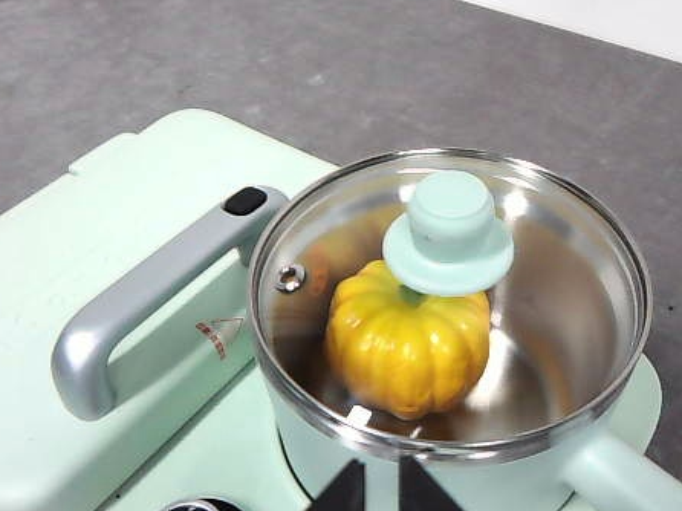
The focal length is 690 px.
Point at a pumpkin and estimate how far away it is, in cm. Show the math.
Location: (405, 349)
Edge pixels: (328, 319), (483, 368)
Span in the image = sqrt((483 - 328)^2 + (368 - 319)^2) = 163 px
Actual span ≈ 7.5 cm
Depth = focal length * actual span / span in the image = 690 * 7.5 / 163 = 31.7 cm
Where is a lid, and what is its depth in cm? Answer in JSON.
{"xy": [572, 309], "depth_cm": 30.8}
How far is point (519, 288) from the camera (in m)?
0.335
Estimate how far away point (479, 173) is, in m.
0.315
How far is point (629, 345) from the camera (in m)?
0.256
